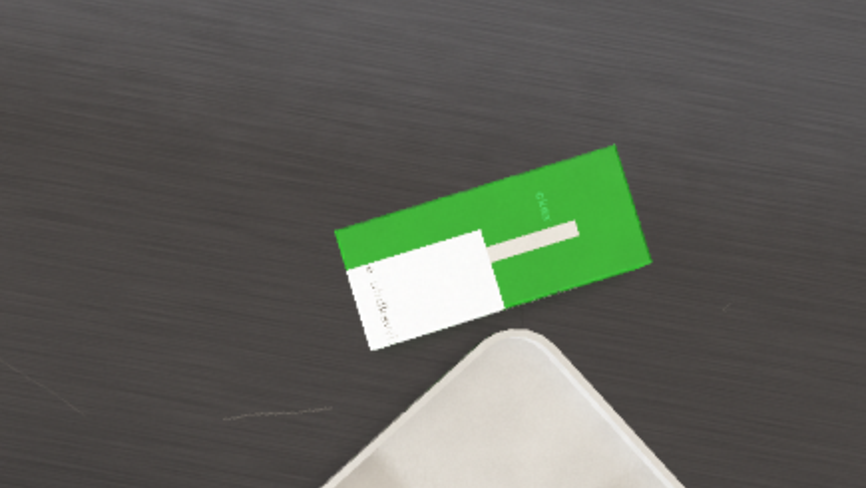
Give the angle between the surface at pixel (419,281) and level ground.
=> 0 deg.
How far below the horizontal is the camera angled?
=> 83 deg.
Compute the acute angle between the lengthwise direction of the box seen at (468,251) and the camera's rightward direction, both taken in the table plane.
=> 17 deg.
